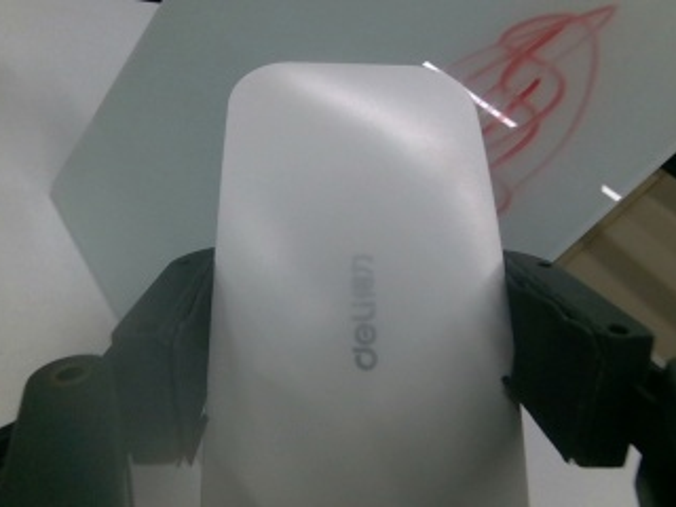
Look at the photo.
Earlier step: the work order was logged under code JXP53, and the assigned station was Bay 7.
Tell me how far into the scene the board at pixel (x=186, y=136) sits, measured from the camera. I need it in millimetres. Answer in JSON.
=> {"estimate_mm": 210}
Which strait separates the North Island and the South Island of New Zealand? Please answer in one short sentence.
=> Cook Strait separates the two islands.
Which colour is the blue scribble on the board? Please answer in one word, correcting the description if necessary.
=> Red.
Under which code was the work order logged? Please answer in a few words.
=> Code JXP53.
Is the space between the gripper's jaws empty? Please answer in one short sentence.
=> No, the jaws are holding an object.
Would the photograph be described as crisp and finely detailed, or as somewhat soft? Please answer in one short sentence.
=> The photograph is somewhat soft, with limited fine detail.
